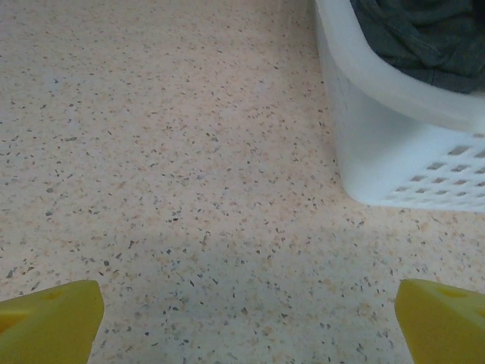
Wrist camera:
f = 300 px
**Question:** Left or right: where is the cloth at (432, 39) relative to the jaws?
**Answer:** Right.

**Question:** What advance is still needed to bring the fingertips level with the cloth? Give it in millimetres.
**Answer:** Approximately 188mm.

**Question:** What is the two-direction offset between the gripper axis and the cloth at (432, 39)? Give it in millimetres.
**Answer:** Right: 145mm, up: 73mm.

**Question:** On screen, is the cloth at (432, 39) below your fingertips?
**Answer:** No.

